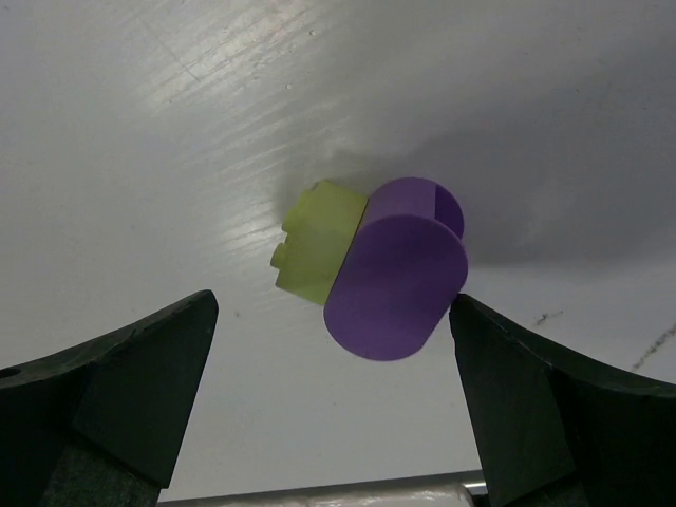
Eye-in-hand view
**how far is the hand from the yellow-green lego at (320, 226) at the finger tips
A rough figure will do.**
0.03 m.

